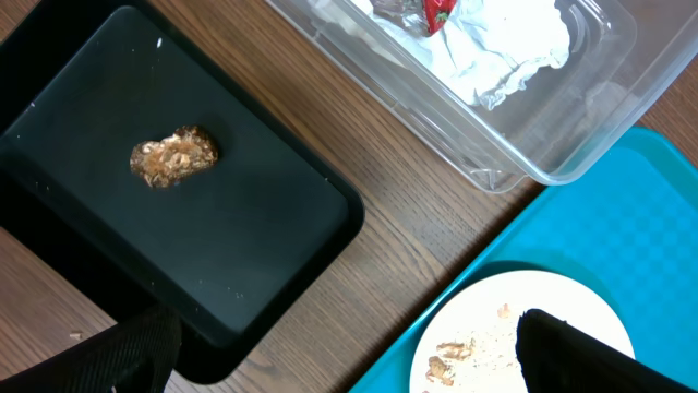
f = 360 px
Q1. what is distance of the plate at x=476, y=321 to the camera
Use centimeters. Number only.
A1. 29.6

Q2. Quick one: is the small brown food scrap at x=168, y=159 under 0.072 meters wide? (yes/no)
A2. Yes

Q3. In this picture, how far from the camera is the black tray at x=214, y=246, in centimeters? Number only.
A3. 29.4

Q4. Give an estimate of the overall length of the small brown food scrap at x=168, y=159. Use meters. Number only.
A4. 0.066

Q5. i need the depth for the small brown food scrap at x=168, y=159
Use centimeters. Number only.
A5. 26.6

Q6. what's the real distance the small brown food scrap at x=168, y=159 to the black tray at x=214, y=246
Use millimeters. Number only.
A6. 78

